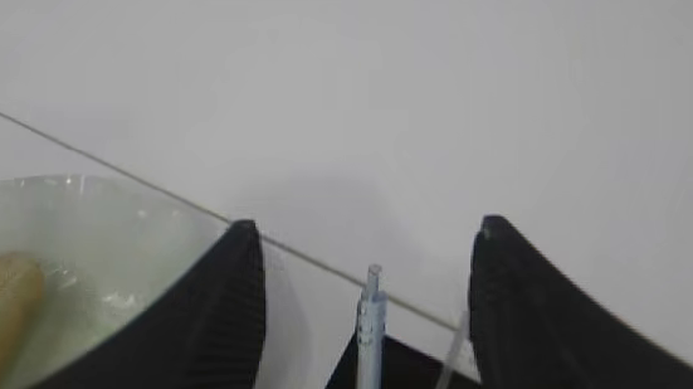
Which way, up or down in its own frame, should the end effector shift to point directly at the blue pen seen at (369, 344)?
Down.
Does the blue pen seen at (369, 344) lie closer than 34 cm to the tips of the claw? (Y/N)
Y.
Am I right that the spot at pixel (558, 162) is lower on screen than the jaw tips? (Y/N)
N.
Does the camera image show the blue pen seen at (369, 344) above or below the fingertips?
Below.
